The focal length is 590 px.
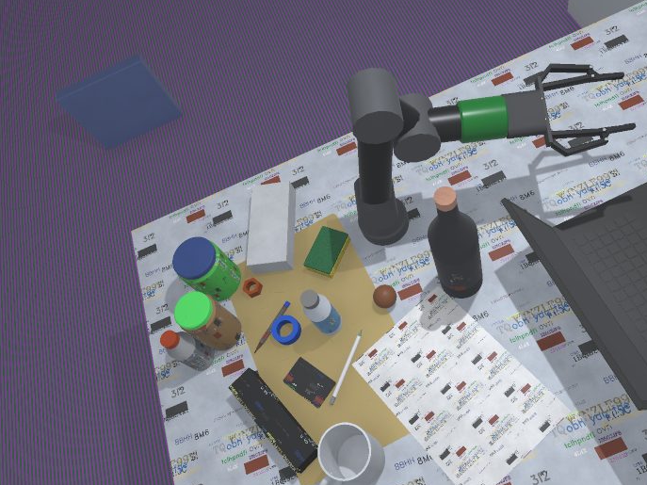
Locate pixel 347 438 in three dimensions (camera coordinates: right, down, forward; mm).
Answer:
(41, 325, 980)

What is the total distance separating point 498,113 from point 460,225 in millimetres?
178

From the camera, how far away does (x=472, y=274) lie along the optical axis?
955 mm

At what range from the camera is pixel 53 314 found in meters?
2.109

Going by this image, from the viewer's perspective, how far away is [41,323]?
210.4cm

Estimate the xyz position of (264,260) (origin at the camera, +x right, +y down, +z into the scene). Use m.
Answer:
(-0.114, 0.034, 1.131)

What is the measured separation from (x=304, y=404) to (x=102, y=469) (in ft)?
3.518

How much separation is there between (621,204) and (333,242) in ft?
1.705

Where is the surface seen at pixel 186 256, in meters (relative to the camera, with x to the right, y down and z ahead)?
(-0.252, 0.026, 1.086)

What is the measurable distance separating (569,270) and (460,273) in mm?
164

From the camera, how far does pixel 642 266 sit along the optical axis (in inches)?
37.72

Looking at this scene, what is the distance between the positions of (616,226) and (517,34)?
51.54 inches

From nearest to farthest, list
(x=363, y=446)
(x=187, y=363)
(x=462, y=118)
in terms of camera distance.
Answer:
(x=462, y=118) → (x=363, y=446) → (x=187, y=363)

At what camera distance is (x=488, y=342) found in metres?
0.989

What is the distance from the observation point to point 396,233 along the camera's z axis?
109.1 centimetres

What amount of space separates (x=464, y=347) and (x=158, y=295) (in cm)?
62.4

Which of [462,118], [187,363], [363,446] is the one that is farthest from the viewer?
[187,363]

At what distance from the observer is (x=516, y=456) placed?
0.904 meters

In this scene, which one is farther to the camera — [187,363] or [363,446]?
[187,363]

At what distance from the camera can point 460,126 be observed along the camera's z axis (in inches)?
34.34

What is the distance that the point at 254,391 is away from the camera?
1.029m
